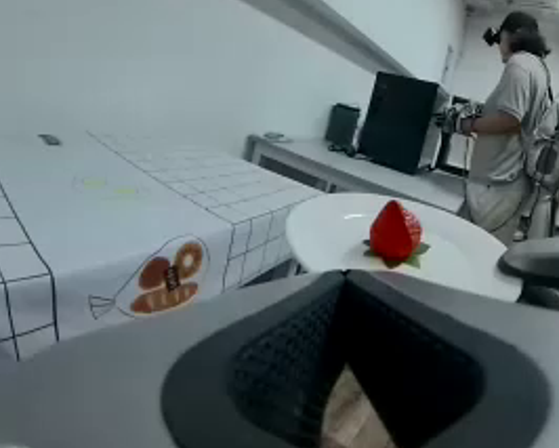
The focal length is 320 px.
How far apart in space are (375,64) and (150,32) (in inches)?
71.78

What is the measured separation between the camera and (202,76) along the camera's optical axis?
1128mm

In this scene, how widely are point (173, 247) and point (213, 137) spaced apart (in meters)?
0.947

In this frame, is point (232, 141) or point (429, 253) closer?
point (429, 253)

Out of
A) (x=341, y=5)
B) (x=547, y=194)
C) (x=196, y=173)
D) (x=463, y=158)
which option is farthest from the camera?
(x=463, y=158)

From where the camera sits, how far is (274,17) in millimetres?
1221

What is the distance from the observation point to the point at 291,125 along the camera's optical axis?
5.549ft

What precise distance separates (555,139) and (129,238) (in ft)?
4.377

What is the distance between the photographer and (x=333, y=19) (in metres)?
1.454

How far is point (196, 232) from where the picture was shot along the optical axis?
509 mm

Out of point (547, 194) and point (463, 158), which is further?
point (463, 158)

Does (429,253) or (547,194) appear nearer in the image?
(429,253)

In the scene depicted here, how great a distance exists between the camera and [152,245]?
44.7cm

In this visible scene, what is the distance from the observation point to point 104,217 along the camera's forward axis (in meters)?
0.474

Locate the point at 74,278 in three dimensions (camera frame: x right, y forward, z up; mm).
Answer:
(-230, 355, -71)

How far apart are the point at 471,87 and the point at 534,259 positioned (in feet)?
15.744

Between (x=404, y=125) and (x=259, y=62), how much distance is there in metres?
0.762

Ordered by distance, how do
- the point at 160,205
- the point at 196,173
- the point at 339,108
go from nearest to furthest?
the point at 160,205 < the point at 196,173 < the point at 339,108

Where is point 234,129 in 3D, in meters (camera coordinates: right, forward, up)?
(-0.211, 1.386, 0.410)

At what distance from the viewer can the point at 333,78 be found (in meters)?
1.791

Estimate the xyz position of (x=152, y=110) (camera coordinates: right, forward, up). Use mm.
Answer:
(-453, 1049, 367)

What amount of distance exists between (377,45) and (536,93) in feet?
3.868

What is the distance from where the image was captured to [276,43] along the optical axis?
131.4 centimetres
